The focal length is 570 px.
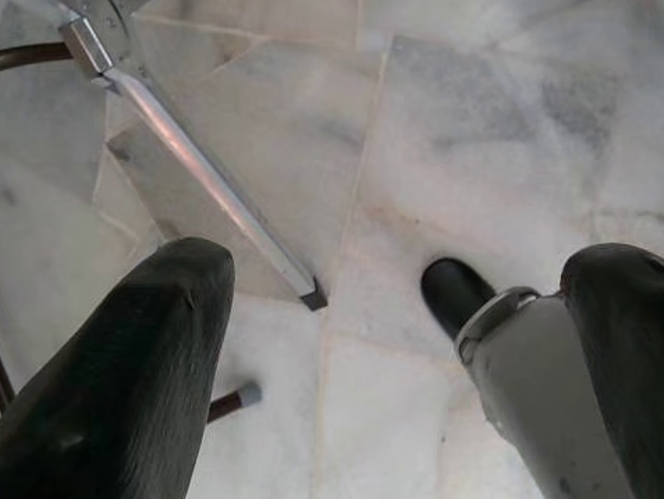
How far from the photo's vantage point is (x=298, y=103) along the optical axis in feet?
2.194

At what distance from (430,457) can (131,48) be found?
515 millimetres

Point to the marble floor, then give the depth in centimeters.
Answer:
[497, 174], 62.8 centimeters

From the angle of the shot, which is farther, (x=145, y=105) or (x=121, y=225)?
(x=121, y=225)

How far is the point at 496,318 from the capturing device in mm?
289

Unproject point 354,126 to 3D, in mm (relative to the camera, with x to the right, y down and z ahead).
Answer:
(27, -143, 657)

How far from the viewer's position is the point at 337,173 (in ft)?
2.167

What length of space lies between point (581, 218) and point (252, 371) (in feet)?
1.359

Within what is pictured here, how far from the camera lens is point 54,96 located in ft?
2.378

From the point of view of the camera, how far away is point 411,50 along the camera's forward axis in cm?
64.5

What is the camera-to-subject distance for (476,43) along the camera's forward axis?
0.632 metres

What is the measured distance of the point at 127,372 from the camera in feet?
0.207

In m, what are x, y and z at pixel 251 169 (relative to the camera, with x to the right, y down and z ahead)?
(-0.095, -0.095, 0.679)

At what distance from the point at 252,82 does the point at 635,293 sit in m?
0.649

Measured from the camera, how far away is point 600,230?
60.8 cm

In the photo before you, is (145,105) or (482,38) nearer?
(145,105)
